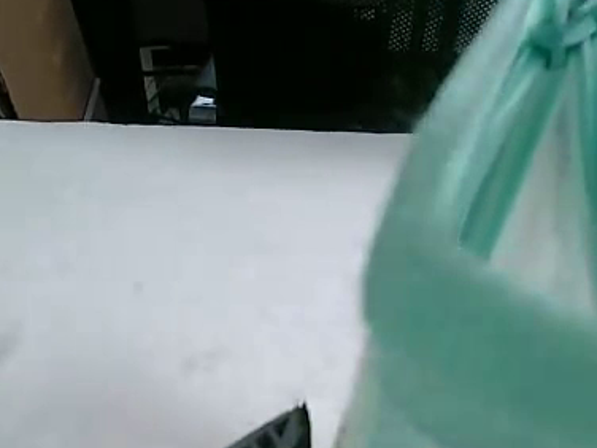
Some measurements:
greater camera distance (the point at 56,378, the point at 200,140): point at 200,140
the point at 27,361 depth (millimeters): 325
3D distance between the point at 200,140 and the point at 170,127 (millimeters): 25
